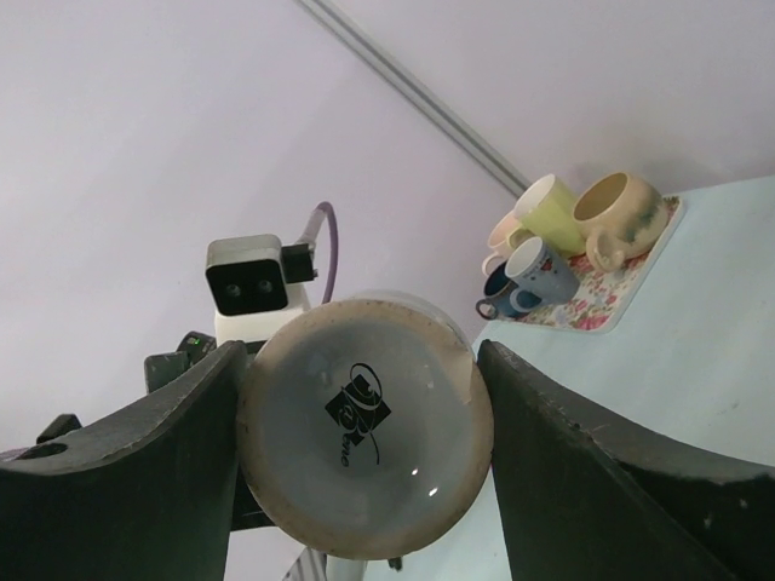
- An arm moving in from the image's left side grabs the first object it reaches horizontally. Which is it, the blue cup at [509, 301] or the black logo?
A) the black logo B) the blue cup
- A
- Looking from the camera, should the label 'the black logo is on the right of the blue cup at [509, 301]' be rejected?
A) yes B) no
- A
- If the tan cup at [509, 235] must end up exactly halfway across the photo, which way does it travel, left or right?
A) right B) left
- B
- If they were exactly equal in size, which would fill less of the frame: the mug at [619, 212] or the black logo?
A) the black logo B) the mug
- B
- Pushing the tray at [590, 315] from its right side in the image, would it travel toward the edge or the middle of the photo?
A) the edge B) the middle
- B
